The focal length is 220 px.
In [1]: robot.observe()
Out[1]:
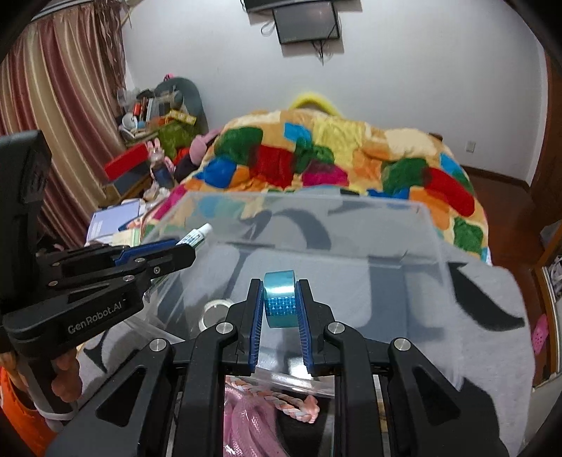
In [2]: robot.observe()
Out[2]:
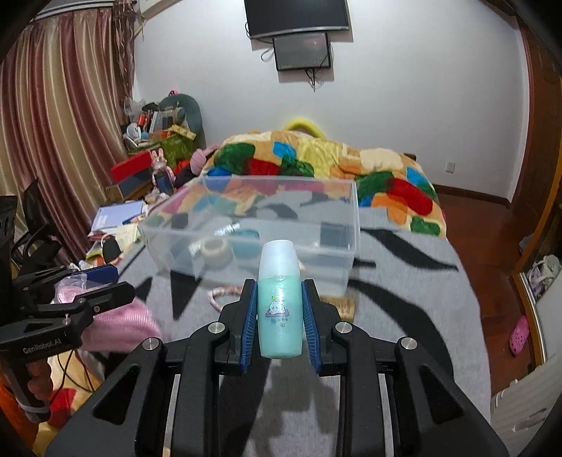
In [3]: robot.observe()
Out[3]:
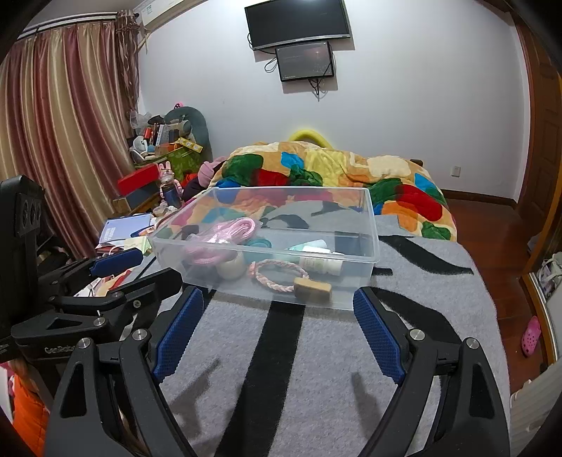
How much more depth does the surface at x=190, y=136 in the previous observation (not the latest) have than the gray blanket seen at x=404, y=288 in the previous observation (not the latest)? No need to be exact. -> 1375mm.
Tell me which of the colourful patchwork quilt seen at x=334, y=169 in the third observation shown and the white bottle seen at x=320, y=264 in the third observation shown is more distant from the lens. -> The colourful patchwork quilt.
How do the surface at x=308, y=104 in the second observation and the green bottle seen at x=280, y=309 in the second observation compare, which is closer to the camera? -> The green bottle seen at x=280, y=309 in the second observation.
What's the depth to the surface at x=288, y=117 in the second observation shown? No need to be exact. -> 1545mm.
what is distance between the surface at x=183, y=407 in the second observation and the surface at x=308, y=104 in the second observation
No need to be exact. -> 1757mm.
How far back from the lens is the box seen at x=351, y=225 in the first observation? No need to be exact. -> 200mm.
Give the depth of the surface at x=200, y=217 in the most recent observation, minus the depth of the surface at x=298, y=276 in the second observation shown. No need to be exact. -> 210mm.
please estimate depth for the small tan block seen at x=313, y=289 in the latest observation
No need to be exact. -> 202mm.
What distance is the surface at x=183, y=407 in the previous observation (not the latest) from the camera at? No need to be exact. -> 40mm.
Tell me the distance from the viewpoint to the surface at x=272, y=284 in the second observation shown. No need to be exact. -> 114mm.
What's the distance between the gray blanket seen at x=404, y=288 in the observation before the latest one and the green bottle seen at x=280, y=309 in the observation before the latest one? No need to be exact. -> 182mm.
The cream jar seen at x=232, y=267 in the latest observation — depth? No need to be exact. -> 218mm.
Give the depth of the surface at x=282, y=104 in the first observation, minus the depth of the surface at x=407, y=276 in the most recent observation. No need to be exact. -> 1175mm.
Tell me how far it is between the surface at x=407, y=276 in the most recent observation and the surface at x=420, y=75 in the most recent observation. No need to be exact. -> 1706mm.
